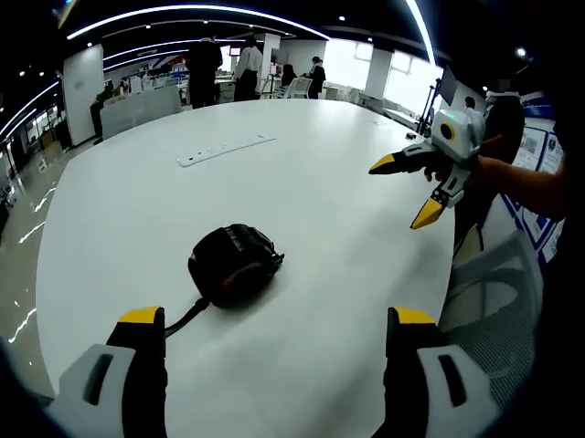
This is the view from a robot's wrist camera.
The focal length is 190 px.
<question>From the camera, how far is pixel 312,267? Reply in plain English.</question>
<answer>That's 25.0 centimetres.</answer>
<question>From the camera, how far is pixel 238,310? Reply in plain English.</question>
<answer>That's 19.7 centimetres.</answer>
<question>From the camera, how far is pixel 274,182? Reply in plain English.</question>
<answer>That's 37.5 centimetres.</answer>
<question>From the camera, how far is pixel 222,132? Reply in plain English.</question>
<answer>That's 54.7 centimetres.</answer>
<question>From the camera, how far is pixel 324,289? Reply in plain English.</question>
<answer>That's 23.0 centimetres.</answer>
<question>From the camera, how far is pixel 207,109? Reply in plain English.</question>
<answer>That's 80.6 centimetres.</answer>
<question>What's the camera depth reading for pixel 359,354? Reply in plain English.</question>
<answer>About 17.3 centimetres from the camera.</answer>
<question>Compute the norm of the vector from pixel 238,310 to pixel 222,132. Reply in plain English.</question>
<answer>My estimate is 54.8 centimetres.</answer>
